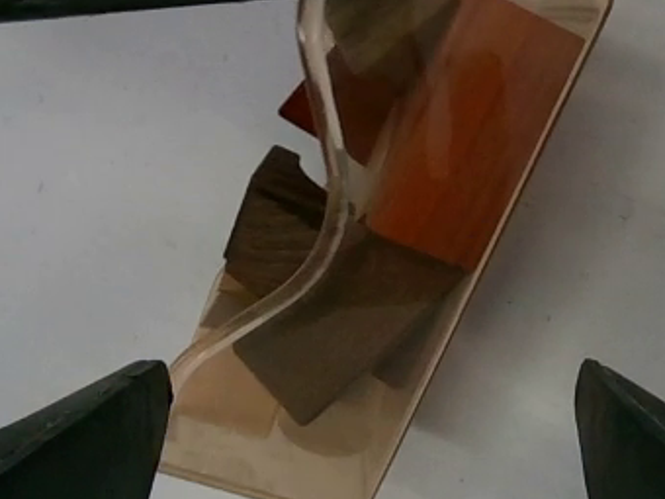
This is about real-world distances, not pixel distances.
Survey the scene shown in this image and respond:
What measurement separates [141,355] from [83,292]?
53 mm

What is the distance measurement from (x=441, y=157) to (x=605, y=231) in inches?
3.01

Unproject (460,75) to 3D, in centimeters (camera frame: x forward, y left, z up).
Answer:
(17.0, -2.8, 3.8)

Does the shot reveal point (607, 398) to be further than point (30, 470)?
Yes

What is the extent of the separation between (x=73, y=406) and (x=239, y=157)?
209mm

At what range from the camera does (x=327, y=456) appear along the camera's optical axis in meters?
0.201

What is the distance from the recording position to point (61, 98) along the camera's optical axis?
39.8 centimetres

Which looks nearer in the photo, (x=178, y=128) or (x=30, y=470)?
(x=30, y=470)

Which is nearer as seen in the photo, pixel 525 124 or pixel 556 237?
pixel 525 124

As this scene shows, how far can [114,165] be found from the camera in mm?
370

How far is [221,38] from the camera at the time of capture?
32.8cm

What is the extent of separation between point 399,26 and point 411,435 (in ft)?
0.481

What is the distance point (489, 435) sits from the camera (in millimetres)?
243

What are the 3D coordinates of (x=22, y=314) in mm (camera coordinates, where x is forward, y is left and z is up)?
(413, 161, -34)

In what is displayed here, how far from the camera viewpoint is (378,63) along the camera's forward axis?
6.74 inches

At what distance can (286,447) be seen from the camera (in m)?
0.200

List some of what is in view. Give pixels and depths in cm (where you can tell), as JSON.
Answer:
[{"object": "wood blocks", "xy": [472, 130], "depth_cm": 17.2}, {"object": "clear amber tray", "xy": [345, 472]}]

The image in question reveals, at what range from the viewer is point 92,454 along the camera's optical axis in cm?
11.6
